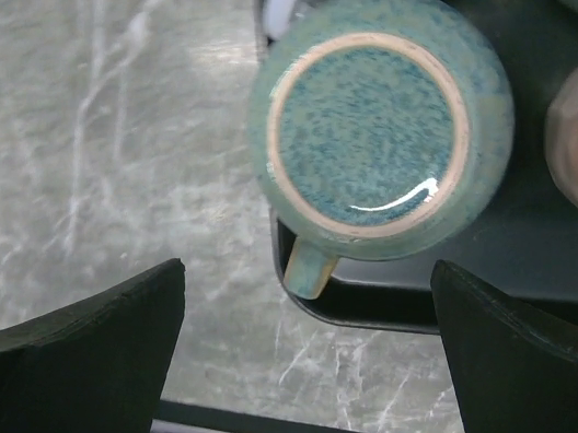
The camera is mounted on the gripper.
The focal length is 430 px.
Question: Which side of the frame should the arm head for if it wants to touch the tray @ (532, 245): left or right? Format: JSON
Answer: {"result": "right"}

Question: Is it false that the mug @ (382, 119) sits right of the photo's centre? Format: JSON
Answer: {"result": "no"}

